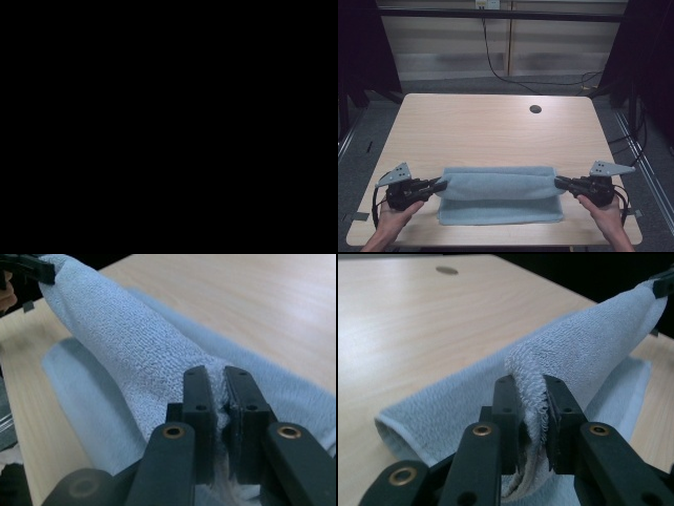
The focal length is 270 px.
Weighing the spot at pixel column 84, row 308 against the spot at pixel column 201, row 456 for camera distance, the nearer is the spot at pixel column 201, row 456.
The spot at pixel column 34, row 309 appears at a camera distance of fifty-five centimetres.
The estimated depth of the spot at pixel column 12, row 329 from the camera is fifty-one centimetres.
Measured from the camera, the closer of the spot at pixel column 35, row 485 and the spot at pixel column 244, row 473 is the spot at pixel column 244, row 473.
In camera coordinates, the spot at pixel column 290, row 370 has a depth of twenty-five centimetres.
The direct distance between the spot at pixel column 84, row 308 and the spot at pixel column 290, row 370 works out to twenty centimetres.
